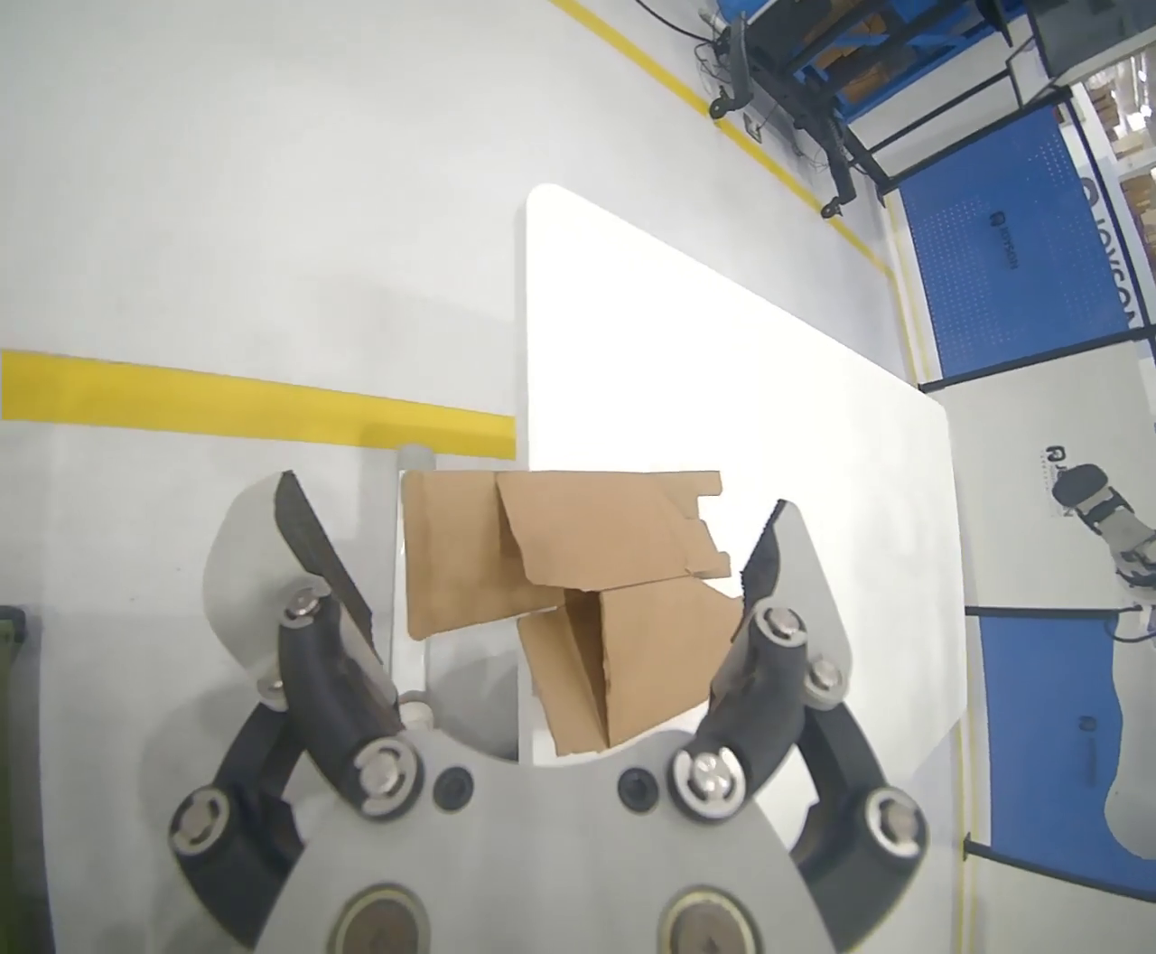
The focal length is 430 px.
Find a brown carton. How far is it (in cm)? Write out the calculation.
Position in the image: (578, 561)
Opposite edges: (572, 472), (572, 752)
Size in the image = 752 - 472 = 280 px
True size ≈ 15.4 cm
Depth = focal length * true size / size in the image = 430 * 15.4 / 280 = 23.6 cm
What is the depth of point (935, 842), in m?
2.109
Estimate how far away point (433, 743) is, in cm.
6.0
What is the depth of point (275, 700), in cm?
7.9
